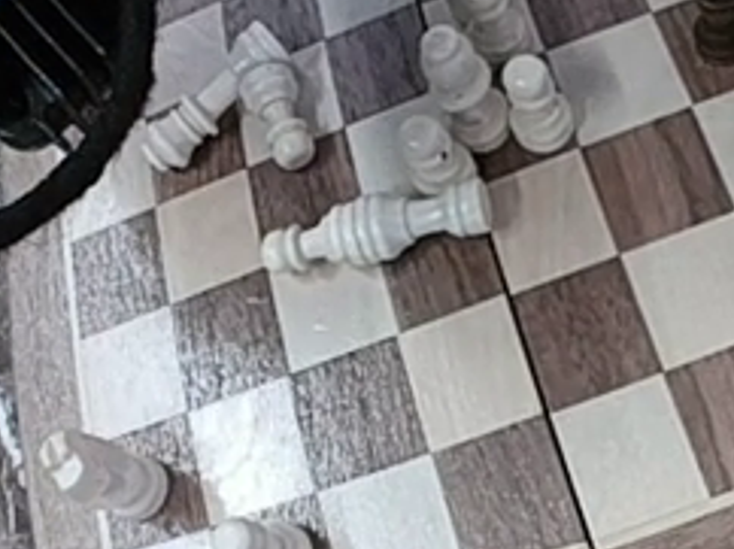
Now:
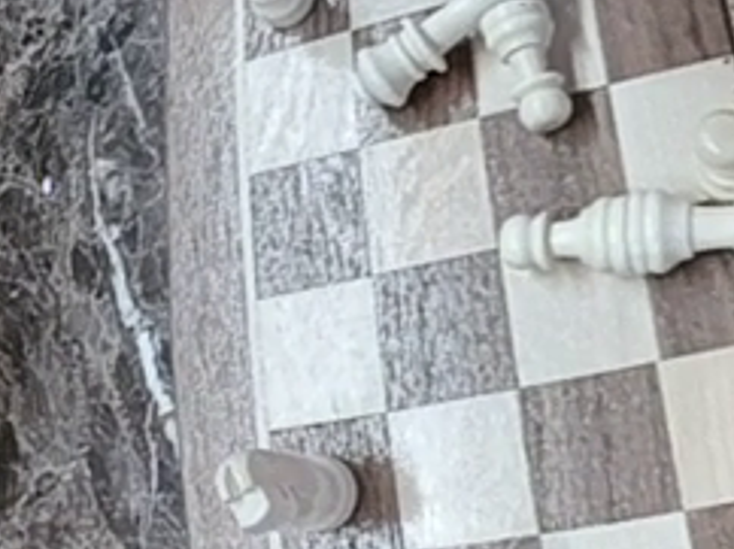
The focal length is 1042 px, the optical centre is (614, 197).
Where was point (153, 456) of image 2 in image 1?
[9, 503]
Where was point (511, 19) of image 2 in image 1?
[261, 81]
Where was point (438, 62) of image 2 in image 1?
[211, 127]
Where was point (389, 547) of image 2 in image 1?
[197, 524]
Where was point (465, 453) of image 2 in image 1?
[252, 434]
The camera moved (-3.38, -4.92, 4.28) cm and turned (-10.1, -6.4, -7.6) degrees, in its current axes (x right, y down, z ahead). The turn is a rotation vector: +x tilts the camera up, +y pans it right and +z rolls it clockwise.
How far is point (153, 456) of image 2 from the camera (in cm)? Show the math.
Match in image 1: (9, 503)
Lens distortion: too large to triangulate
Estimated depth ~ 25.1 cm
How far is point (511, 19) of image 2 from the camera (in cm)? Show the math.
Match in image 1: (261, 81)
Lens distortion: too large to triangulate
Estimated depth ~ 21.8 cm
